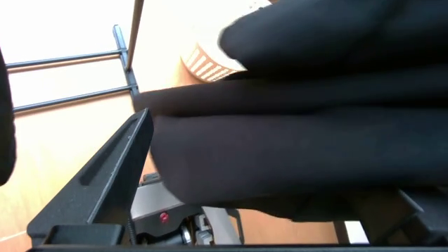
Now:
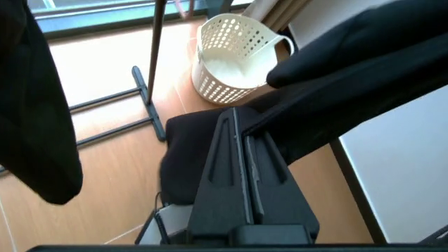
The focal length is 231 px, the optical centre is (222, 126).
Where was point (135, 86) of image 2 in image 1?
[115, 48]
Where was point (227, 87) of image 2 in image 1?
[218, 66]
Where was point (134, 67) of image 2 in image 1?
[115, 26]
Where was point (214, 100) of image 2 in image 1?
[202, 77]
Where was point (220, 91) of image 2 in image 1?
[210, 69]
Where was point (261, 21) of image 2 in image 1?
out of view
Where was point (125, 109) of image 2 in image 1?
[101, 73]
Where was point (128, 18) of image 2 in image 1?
out of view
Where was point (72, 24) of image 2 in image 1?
out of view
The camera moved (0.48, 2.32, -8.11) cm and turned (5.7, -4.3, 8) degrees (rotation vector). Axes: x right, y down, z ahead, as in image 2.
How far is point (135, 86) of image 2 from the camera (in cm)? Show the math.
Match in image 1: (115, 48)
Lens distortion: small
Without the rotation = (115, 48) rotated by (-5.7, 4.3, -8) degrees = (130, 88)
Shift in x = 130 - 135 = -5 px, too small to triangulate
Estimated depth: about 114.4 cm
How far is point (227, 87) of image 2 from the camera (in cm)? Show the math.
Match in image 1: (218, 66)
Lens distortion: small
Without the rotation = (218, 66) rotated by (-5.7, 4.3, -8) degrees = (229, 90)
Shift in y = 90 - 87 = 3 px, too small to triangulate
Estimated depth: about 99.9 cm
